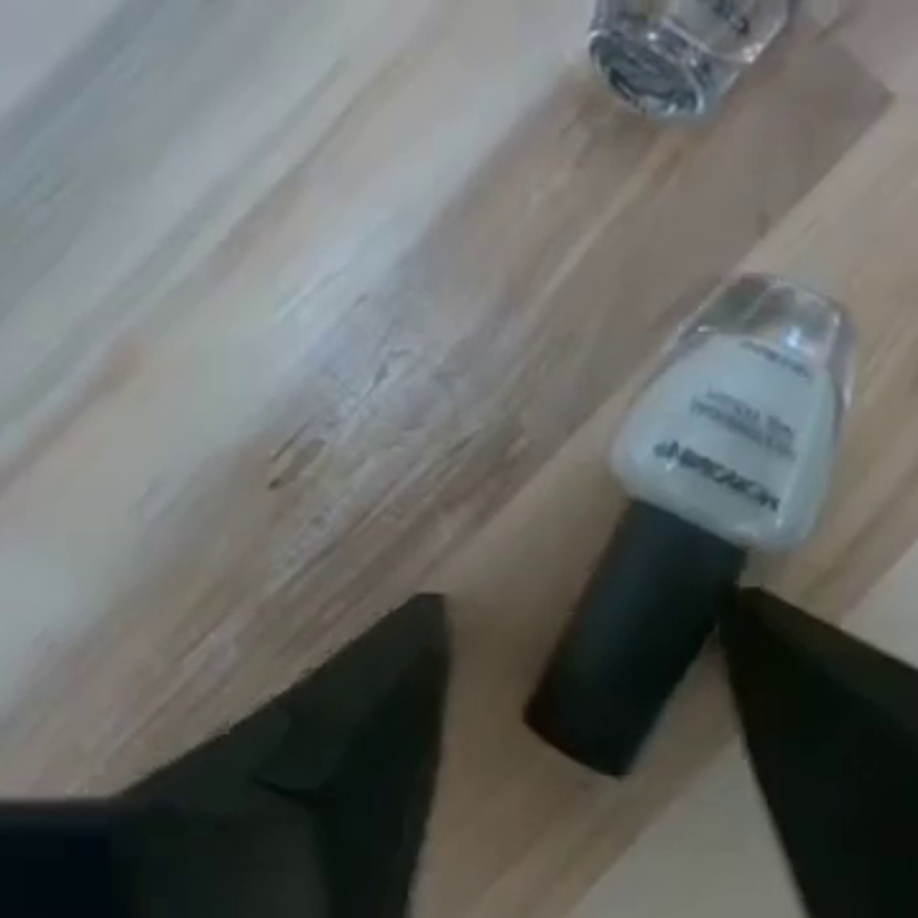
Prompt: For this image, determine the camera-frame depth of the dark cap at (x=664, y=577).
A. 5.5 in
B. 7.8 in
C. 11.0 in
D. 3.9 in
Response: D.

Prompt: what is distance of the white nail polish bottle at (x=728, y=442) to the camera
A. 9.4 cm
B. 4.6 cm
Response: A.

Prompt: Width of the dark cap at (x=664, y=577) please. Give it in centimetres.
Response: 1.6 cm

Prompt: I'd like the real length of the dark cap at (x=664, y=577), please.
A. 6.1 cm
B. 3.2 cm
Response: B.

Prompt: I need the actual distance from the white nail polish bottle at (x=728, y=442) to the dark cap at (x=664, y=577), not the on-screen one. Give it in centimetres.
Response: 1.8 cm

